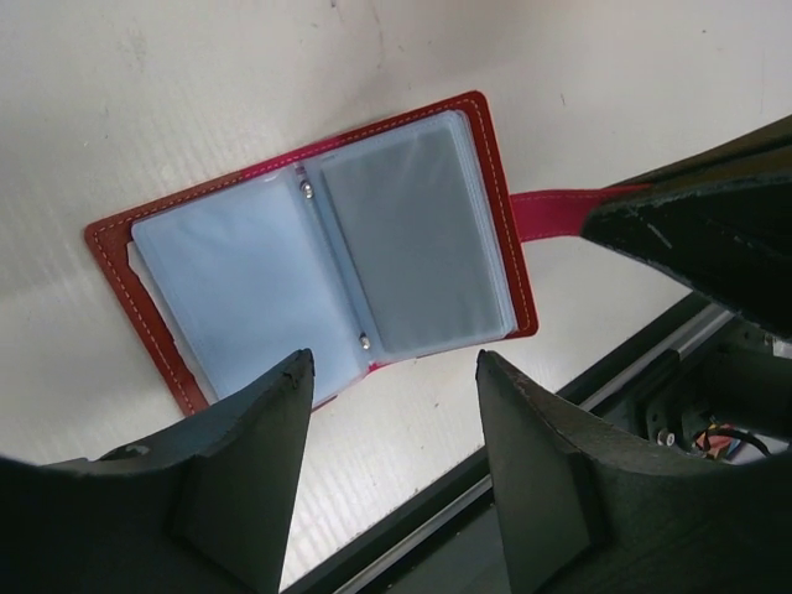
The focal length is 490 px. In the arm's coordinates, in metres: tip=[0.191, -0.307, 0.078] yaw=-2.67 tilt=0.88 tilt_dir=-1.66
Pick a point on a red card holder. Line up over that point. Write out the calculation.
Red card holder: at (108, 235)
Spot straight below the gripper: (314, 324)
Gap right in the picture ≈ -0.071 m
Gap up in the picture ≈ 0.037 m
Picture right, in the arm's axes = (cos(yaw), sin(yaw)) = (cos(-2.67), sin(-2.67)) = (-0.891, -0.454)
Picture up, in the arm's axes = (-sin(yaw), cos(yaw)) = (0.454, -0.891)
Move = gap right × picture right + gap up × picture up = -0.071 × (-0.891, -0.454) + 0.037 × (0.454, -0.891) = (0.080, -0.001) m
Goal = tip + move = (0.191, -0.307) + (0.080, -0.001) = (0.271, -0.308) m
Distance to move = √(0.080² + (-0.001)²) = 0.080 m
Lined up before moving (within 0.02 m)? 0.080 ≥ 0.02, so no
